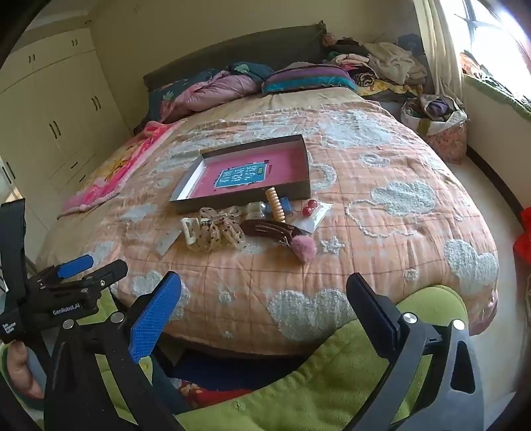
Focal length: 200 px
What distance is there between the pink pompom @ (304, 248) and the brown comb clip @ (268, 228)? Approx. 79 mm
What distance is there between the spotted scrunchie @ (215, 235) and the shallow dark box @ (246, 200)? Approx. 100 mm
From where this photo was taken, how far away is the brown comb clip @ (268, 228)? Approx. 333 mm
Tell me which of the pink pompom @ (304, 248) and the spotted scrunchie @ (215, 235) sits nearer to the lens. The pink pompom
